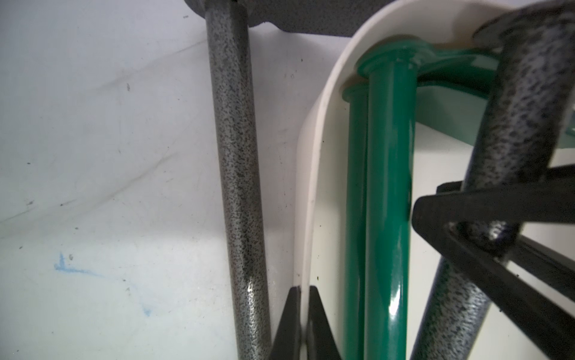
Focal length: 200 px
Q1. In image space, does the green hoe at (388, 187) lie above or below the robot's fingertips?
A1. In the image, the green hoe at (388, 187) is above the robot's fingertips.

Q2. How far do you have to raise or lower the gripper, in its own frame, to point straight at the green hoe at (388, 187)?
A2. Move the gripper 4.2cm up.

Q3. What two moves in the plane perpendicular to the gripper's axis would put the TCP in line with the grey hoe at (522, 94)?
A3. The gripper should go 8.0cm right and 8.2cm up.

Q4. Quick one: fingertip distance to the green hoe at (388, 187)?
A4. Looks like 6.5cm.

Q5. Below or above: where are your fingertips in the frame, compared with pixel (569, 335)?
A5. The fingertips appear above pixel (569, 335) in the frame.

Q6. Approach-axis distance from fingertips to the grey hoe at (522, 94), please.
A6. About 1.4cm, forward only.

